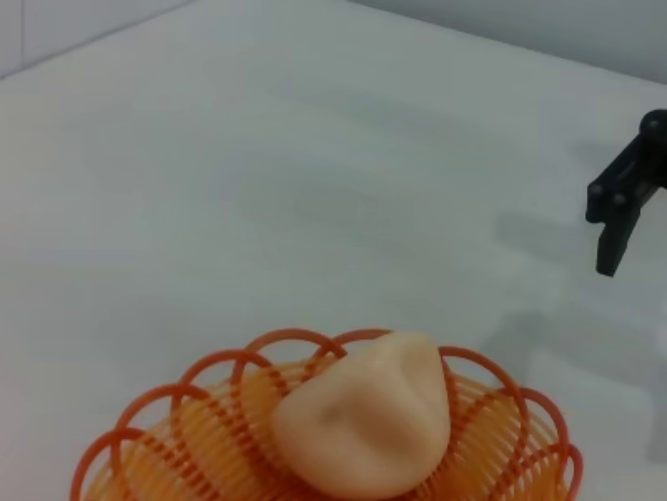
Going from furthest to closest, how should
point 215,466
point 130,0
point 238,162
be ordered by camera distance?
point 130,0
point 238,162
point 215,466

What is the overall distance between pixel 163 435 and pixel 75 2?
0.436 m

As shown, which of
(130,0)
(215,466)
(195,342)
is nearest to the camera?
(215,466)

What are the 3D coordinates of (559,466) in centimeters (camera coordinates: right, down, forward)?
(8.0, 7.7, 35.8)

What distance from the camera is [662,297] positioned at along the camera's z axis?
548 millimetres

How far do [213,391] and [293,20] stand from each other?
1.806 ft

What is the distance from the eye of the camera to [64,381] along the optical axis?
39.8 cm

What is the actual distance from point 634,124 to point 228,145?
0.338 meters

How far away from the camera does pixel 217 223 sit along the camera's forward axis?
20.96 inches

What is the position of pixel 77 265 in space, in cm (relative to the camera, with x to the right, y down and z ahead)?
(-11.9, 0.7, 47.4)

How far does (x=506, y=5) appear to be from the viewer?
3.017 ft

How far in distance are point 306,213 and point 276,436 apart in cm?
22.2

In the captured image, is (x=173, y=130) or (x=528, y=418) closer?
(x=528, y=418)

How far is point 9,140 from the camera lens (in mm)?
575

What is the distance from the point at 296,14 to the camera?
2.908ft

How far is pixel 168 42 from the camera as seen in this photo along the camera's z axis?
2.505 ft

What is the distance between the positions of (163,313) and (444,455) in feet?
0.485

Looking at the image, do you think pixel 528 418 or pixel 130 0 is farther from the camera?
pixel 130 0

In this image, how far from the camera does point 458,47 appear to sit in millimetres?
886

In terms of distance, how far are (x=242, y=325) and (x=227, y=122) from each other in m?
0.231

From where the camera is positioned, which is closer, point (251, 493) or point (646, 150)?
point (251, 493)

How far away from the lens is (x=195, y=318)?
45.2 centimetres

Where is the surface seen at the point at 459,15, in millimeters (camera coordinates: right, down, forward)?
(115, -214, 937)
